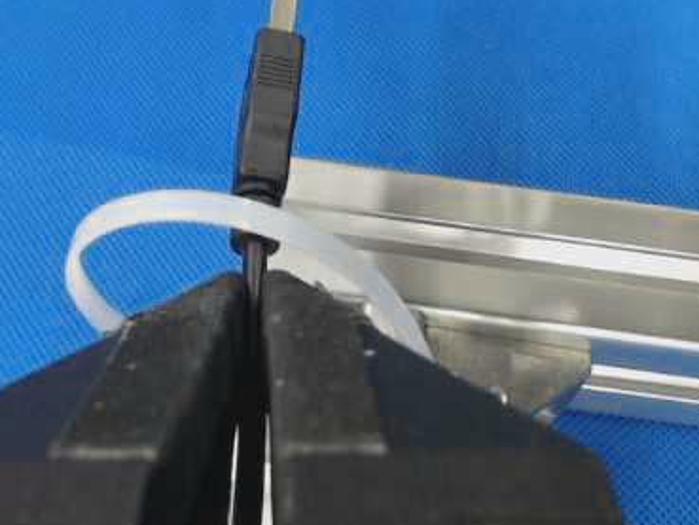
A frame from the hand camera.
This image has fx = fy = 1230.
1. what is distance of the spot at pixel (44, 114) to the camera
231 mm.
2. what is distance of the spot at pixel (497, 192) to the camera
197 mm.
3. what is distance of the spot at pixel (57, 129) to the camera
230 mm.
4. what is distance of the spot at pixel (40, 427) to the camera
87 mm.
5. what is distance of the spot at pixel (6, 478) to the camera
77 mm.
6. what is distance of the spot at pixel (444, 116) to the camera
236 mm.
